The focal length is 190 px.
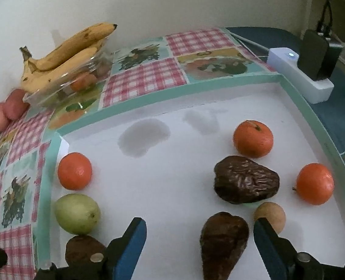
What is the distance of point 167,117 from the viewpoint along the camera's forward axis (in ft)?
0.702

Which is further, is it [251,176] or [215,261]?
[251,176]

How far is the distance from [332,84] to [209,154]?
215 millimetres

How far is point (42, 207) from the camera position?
0.498 feet

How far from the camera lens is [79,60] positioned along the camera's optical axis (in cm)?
27.8

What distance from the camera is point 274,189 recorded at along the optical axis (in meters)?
0.127

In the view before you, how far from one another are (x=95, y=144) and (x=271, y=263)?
213 mm

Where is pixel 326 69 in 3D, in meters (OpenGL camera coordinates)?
(0.192, 0.106, -0.171)

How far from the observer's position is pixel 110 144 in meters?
0.207

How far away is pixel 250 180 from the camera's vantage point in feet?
0.405

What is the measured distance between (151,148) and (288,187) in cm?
13.9

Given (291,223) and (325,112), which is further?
(325,112)

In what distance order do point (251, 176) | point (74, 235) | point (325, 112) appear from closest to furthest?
1. point (251, 176)
2. point (74, 235)
3. point (325, 112)

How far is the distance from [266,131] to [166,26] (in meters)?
0.369

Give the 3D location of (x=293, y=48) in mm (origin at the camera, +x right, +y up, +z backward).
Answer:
(245, 212, -307)

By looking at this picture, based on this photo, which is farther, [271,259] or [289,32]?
[289,32]

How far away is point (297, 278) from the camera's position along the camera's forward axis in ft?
0.156

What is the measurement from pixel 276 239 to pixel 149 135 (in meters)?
0.160

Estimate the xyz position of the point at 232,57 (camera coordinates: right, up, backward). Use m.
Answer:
(0.097, 0.147, -0.290)

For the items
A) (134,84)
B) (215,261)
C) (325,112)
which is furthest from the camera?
(134,84)

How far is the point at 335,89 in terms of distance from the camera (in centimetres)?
21.6

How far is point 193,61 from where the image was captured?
0.969 ft

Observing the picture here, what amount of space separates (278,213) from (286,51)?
265 mm
